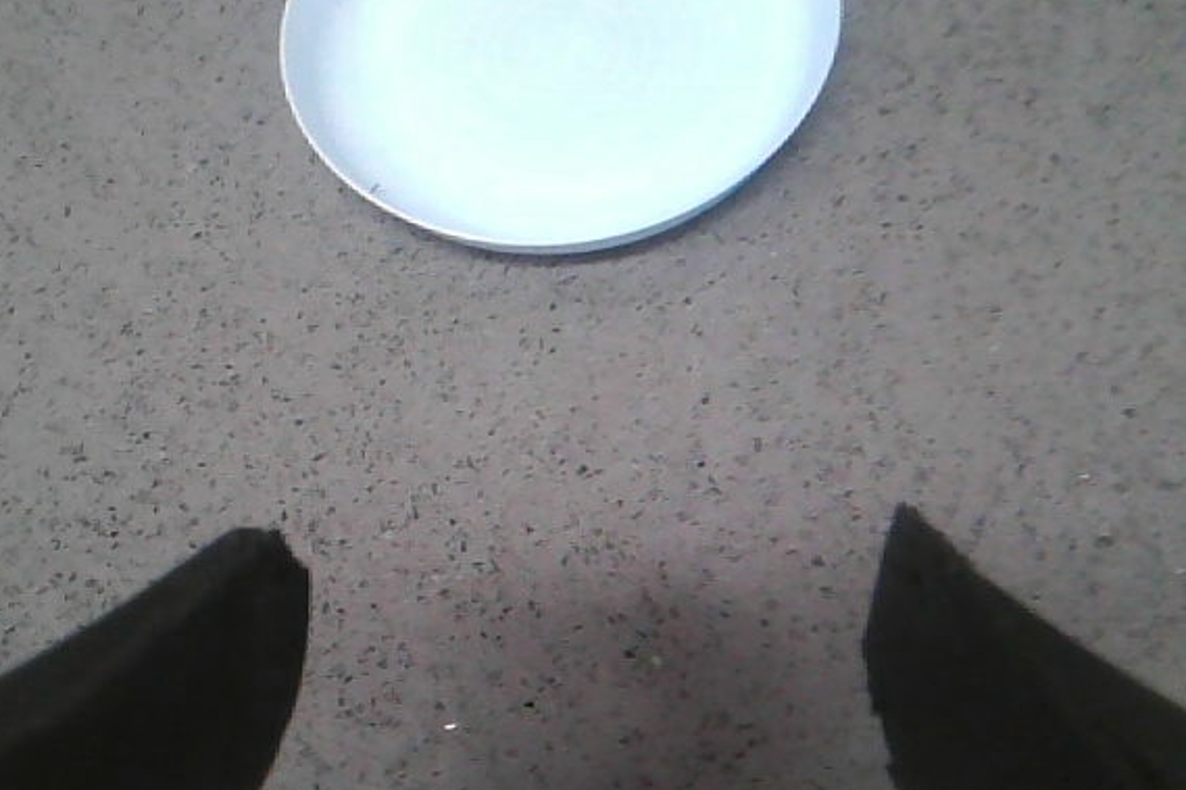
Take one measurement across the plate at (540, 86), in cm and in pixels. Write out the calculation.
True span ≈ 17.0 cm
Opposite edges: (286, 86), (822, 86)
Span in the image = 822 − 286 = 536 px
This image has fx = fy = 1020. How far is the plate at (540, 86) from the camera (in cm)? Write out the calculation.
Distance = focal length × true span / span in the image = 1020 × 17.0 / 536 = 32.4 cm
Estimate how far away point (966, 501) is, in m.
0.272
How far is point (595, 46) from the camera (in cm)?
35.2
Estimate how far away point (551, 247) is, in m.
0.298
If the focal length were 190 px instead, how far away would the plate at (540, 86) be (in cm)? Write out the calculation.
Distance = focal length × true span / span in the image = 190 × 17.0 / 536 = 6.0 cm
